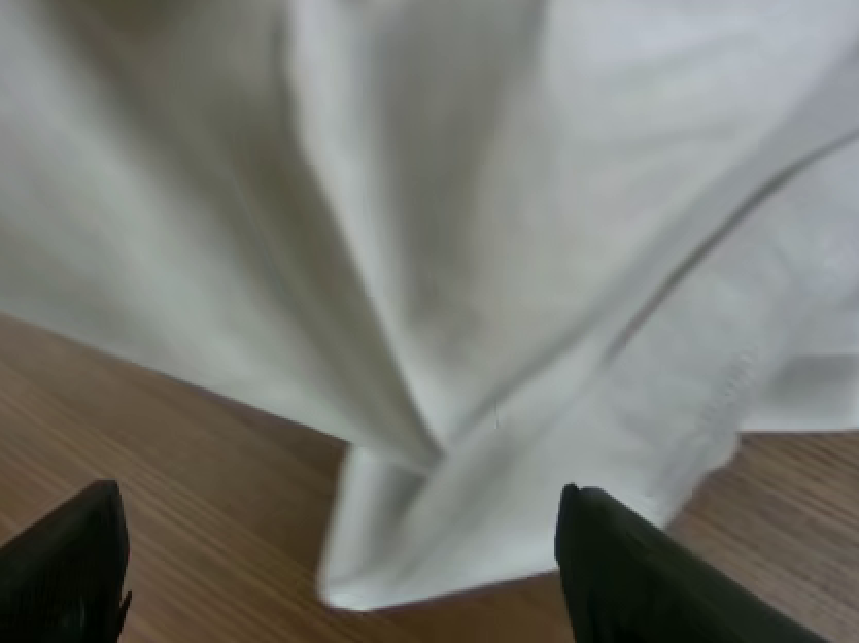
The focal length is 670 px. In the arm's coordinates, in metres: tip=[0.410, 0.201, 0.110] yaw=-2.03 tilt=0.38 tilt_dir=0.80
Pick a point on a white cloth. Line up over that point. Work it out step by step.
White cloth: at (524, 180)
Going straight down, the gripper lands at: (491, 285)
Gap right in the picture ≈ 0.007 m
Gap up in the picture ≈ 0.031 m
Picture right, in the arm's axes = (cos(yaw), sin(yaw)) = (cos(-2.03), sin(-2.03)) = (-0.443, -0.896)
Picture up, in the arm's axes = (-sin(yaw), cos(yaw)) = (0.896, -0.443)
Move = gap right · picture right + gap up · picture up = 0.007 · (-0.443, -0.896) + 0.031 · (0.896, -0.443) = (0.025, -0.020) m
Target = tip + move = (0.410, 0.201) + (0.025, -0.020) = (0.435, 0.181) m
Distance to move = √(0.025² + (-0.020)²) = 0.032 m
Already lined up (within 0.02 m)? 0.032 ≥ 0.02, so no
